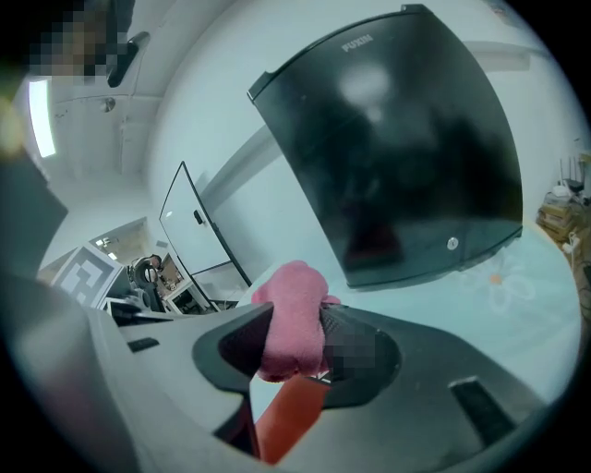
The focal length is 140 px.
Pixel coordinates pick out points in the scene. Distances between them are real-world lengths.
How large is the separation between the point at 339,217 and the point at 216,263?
1.195 meters

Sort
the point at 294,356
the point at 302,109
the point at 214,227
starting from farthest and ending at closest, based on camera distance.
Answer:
the point at 214,227 → the point at 302,109 → the point at 294,356

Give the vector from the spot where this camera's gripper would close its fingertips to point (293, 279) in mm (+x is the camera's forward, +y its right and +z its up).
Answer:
(1, 3, 15)

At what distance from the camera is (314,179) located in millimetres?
212

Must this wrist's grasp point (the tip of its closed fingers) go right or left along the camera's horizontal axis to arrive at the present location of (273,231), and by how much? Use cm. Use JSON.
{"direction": "left", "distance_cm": 18.2}

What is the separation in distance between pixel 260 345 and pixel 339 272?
0.338 metres

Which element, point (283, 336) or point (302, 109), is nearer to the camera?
point (283, 336)

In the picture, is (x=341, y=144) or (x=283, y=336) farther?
(x=341, y=144)

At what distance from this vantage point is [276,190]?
0.946 meters

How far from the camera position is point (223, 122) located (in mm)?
733

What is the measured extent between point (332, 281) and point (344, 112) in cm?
36.4

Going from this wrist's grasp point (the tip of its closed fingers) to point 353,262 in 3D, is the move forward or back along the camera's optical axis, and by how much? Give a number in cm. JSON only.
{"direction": "forward", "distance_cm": 13.7}

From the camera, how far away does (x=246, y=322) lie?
67 millimetres

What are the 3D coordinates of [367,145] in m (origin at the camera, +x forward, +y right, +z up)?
(0.160, 0.094, 0.119)

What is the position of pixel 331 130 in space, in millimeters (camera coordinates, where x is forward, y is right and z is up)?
(170, 49, 145)

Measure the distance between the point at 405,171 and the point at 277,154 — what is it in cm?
85.7

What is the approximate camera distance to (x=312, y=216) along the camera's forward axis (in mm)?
911

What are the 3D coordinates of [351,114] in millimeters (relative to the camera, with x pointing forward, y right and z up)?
(149, 73, 162)

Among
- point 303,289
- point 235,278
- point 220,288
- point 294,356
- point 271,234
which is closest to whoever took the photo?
point 294,356

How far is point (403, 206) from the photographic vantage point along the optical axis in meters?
0.171

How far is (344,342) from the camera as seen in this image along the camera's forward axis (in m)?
0.069

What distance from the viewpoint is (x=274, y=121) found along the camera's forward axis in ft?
0.637

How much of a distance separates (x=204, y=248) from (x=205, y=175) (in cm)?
60.8

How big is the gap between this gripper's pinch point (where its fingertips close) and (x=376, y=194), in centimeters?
17.8

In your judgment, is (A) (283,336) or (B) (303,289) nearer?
(A) (283,336)

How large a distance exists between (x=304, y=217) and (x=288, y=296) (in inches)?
33.62

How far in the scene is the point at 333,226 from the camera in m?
0.232
